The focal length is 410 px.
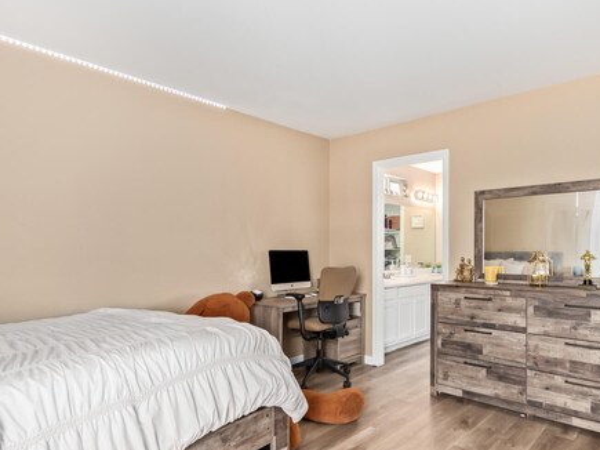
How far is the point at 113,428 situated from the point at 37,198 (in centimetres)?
189

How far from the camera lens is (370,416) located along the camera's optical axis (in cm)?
293

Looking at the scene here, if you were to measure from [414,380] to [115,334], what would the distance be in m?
2.79

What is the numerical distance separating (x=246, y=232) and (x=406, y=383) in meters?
2.09

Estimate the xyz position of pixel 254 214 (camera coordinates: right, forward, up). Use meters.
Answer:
(-0.44, 4.12, 0.09)

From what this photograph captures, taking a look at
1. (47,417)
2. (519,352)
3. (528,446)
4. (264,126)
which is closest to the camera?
(47,417)

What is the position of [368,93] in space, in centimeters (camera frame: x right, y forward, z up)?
(59, 342, 109)

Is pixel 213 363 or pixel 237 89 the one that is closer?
pixel 213 363

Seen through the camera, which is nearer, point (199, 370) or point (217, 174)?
point (199, 370)

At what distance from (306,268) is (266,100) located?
1750 mm

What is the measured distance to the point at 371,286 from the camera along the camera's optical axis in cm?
438

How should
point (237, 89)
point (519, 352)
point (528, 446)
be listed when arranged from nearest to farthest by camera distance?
point (528, 446), point (519, 352), point (237, 89)

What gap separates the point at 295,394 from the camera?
2.16m

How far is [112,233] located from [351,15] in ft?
7.33

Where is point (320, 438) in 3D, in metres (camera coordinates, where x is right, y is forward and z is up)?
(0.14, 2.59, -1.40)

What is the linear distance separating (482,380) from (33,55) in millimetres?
3901

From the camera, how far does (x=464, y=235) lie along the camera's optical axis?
3616 millimetres

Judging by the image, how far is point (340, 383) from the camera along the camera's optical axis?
12.1ft

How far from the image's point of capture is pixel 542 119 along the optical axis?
10.5 ft

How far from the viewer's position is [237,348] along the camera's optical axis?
2.01m

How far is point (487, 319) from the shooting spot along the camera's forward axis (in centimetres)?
302

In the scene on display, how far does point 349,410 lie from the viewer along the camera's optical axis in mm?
2801

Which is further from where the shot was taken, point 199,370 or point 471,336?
point 471,336
